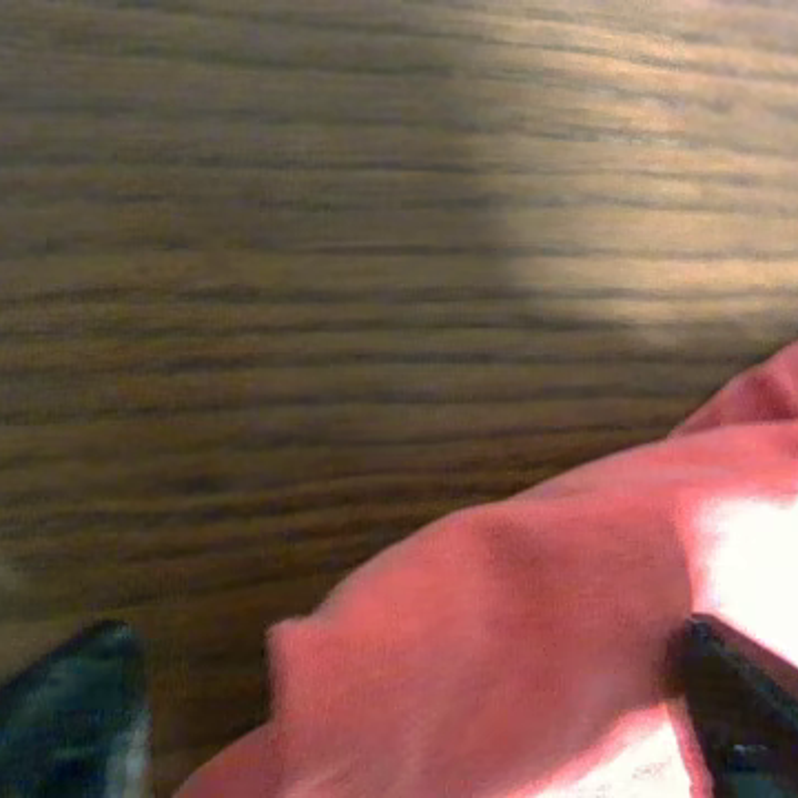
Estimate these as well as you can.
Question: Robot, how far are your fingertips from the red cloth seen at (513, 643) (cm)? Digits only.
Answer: 1.7

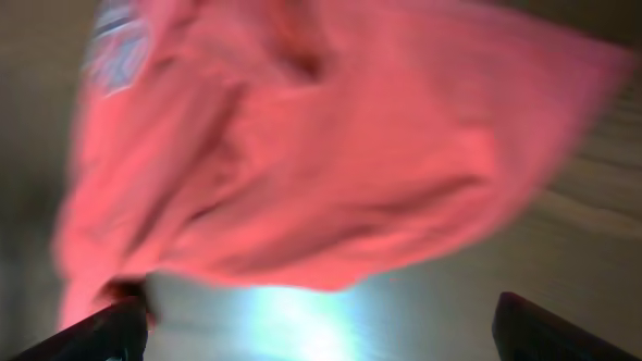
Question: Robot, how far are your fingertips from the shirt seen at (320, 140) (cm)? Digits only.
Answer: 20.4

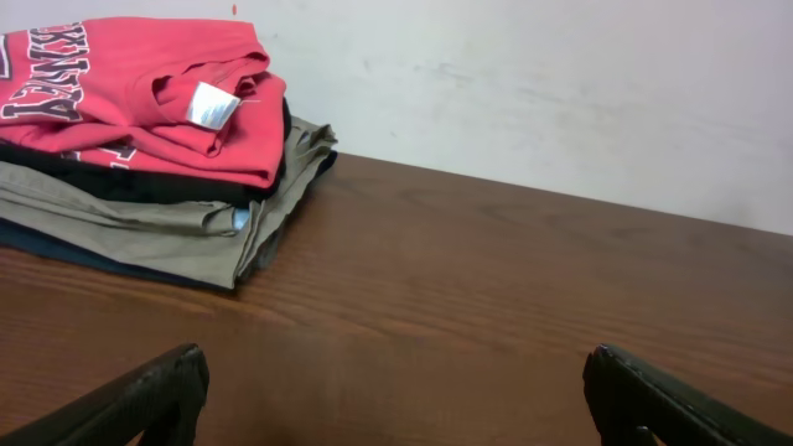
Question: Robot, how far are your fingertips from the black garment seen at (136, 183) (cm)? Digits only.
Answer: 33.4

